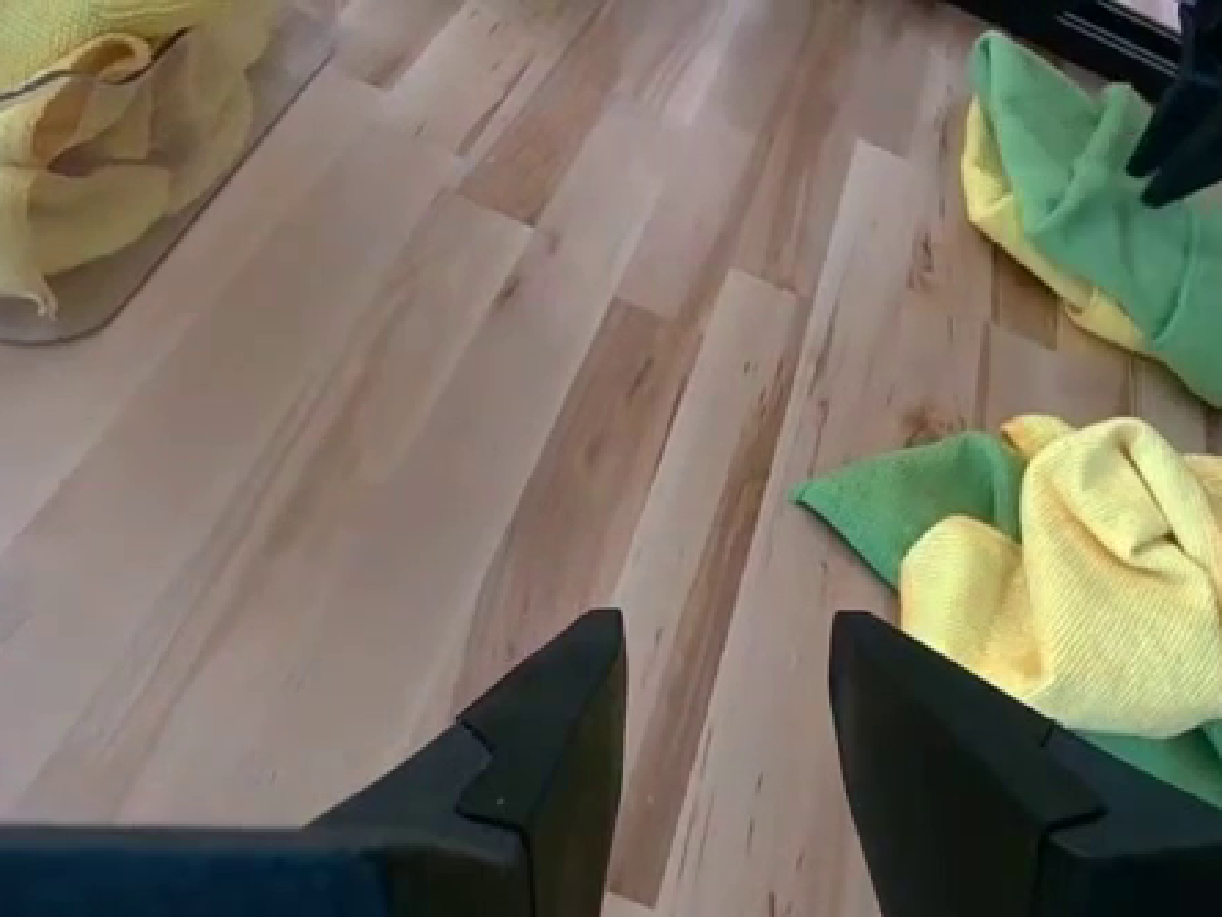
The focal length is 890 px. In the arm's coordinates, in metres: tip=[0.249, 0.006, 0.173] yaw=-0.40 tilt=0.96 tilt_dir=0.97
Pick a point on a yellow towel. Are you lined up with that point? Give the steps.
Yellow towel: at (1124, 619)
Spot straight below the gripper: (519, 909)
Error right in the picture ≈ 0.192 m
Error up in the picture ≈ 0.091 m
Picture right, in the arm's axes = (cos(yaw), sin(yaw)) = (cos(-0.40), sin(-0.40)) = (0.921, -0.389)
Picture up, in the arm's axes = (-sin(yaw), cos(yaw)) = (0.389, 0.921)
Move = error right × picture right + error up × picture up = 0.192 × (0.921, -0.389) + 0.091 × (0.389, 0.921) = (0.212, 0.009) m
New position = tip + move = (0.249, 0.006) + (0.212, 0.009) = (0.461, 0.015) m
Length of the move = √(0.212² + 0.009²) = 0.212 m
Lined up (within 0.02 m)? 0.212 ≥ 0.02, so no
